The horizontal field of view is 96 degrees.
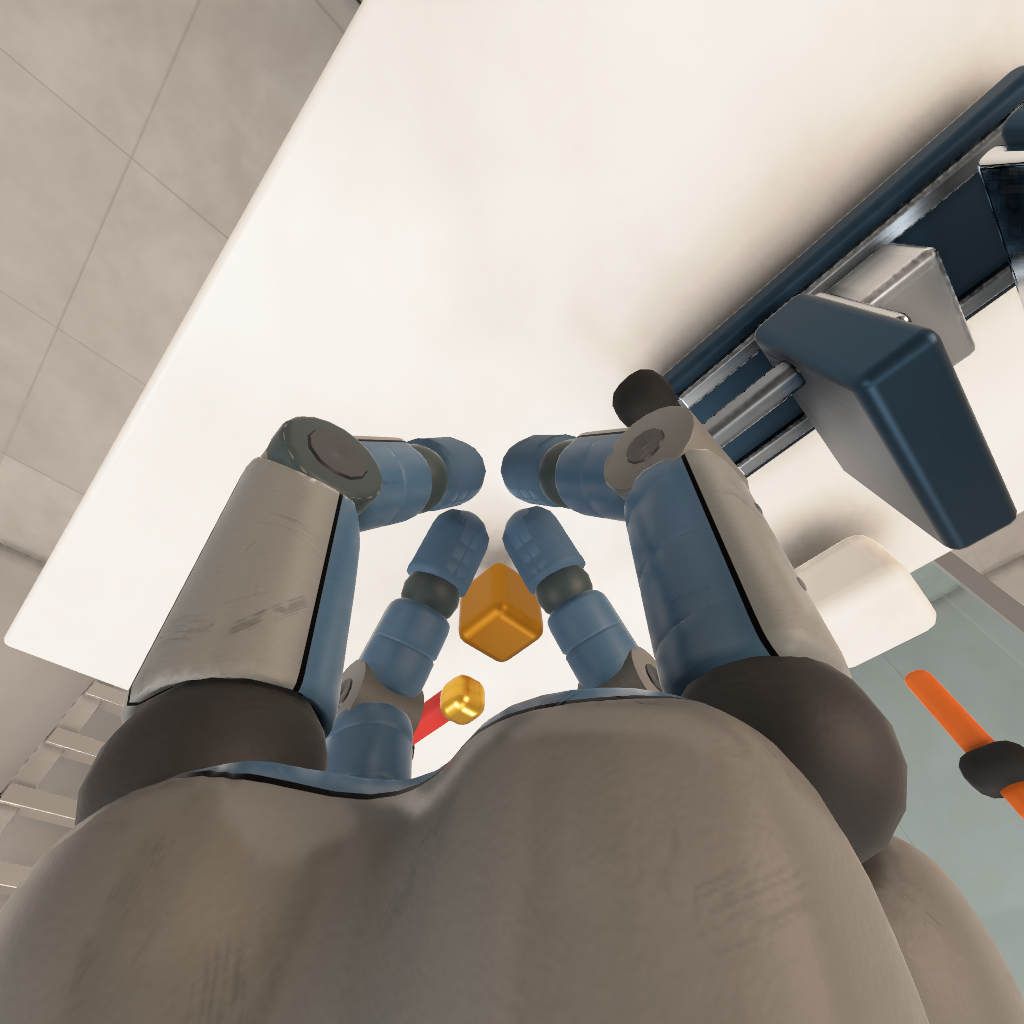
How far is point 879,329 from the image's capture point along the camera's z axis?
172 millimetres

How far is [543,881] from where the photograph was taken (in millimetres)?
26

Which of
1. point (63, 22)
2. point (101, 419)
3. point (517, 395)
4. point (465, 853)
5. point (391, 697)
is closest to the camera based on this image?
point (465, 853)

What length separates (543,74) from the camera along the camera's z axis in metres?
0.22

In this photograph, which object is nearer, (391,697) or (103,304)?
(391,697)

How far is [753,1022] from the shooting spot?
0.02 meters

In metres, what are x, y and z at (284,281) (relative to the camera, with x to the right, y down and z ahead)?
(-0.132, -0.134, 0.265)

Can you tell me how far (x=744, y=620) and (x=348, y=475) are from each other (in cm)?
6.9

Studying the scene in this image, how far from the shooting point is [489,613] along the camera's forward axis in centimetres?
31.4

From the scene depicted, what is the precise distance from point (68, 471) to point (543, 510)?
1.70 metres

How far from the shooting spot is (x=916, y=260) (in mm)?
214

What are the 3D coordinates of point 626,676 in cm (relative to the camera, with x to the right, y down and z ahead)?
(3.2, 4.6, 12.8)

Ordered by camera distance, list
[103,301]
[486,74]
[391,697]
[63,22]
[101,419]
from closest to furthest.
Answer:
1. [391,697]
2. [486,74]
3. [63,22]
4. [103,301]
5. [101,419]

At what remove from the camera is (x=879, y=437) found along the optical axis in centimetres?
18.3

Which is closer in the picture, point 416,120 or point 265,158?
point 416,120

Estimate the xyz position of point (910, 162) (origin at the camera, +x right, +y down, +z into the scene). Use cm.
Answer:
(20.3, -17.8, 23.3)

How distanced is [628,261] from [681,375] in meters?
0.07

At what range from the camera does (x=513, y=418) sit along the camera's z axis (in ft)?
1.05

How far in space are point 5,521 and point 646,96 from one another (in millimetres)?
1971

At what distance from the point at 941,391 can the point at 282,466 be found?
8.62 inches

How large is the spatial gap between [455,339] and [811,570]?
31.6cm

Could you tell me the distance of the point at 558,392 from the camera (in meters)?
0.31
